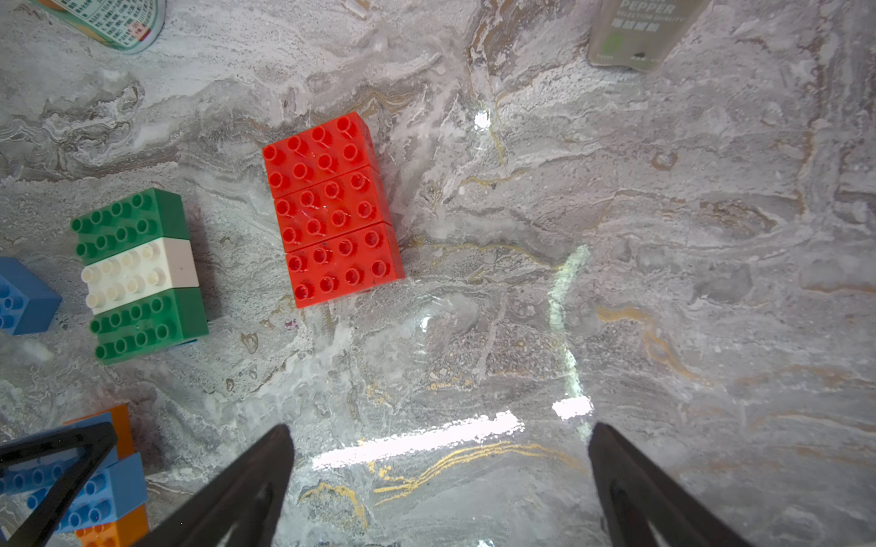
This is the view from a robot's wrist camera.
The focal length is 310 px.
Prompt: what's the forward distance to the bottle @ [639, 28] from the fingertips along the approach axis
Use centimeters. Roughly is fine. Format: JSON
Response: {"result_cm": 13}

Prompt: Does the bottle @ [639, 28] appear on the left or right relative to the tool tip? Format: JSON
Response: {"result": "right"}

